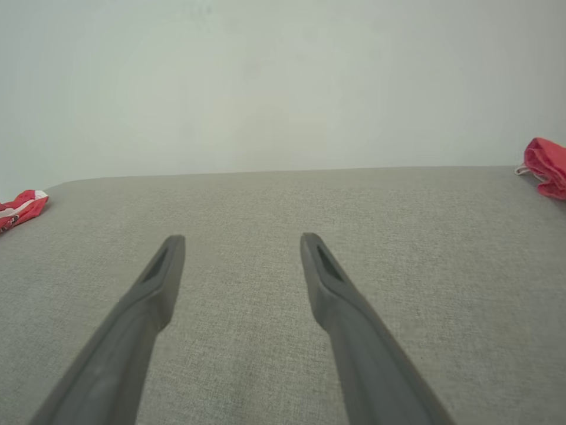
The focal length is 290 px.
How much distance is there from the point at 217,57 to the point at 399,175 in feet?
1.30

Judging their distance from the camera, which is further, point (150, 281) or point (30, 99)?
point (30, 99)

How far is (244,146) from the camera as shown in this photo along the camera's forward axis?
2.010 ft

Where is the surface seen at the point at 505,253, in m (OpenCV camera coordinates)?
(0.170, 0.032, 0.231)

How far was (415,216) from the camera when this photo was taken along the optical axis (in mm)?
284

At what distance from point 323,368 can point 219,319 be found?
0.08m

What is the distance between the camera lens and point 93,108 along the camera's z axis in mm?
649

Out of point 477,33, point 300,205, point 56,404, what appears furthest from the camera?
point 477,33

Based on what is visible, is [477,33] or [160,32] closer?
[477,33]

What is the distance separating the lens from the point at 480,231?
257 millimetres

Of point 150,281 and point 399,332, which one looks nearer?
point 150,281

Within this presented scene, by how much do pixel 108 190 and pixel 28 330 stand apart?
0.943 ft

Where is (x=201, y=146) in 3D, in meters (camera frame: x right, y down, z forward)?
(-0.180, -0.148, 0.634)

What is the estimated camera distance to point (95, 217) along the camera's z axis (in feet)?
1.18

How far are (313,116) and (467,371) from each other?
482mm

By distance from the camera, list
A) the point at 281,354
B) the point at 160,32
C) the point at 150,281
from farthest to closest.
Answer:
the point at 160,32 > the point at 281,354 > the point at 150,281

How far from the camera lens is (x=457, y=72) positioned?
18.97 inches

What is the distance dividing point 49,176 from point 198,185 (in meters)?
0.67

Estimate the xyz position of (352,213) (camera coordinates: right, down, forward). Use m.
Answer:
(0.070, 0.002, 0.300)

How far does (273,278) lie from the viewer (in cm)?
22.8

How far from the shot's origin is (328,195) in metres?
0.34

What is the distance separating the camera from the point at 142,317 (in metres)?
0.07

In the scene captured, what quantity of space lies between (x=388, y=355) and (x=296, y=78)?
542mm
